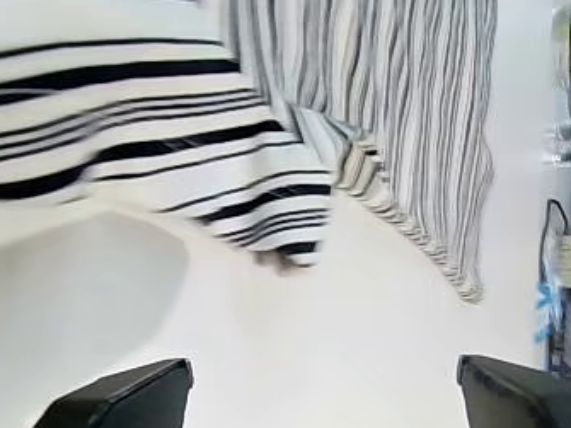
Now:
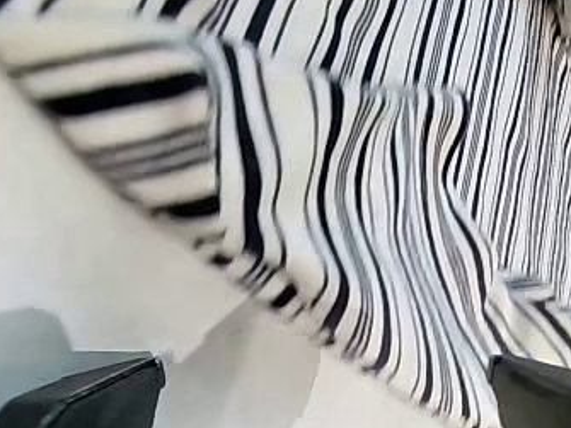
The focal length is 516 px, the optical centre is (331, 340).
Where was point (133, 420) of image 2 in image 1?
on the gripper
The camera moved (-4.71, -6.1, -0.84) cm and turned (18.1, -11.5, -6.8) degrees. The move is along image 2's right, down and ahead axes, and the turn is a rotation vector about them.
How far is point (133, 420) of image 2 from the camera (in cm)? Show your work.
Same point in image 1: it moves with the camera, so can't triangulate
Estimated depth ≈ 8.4 cm
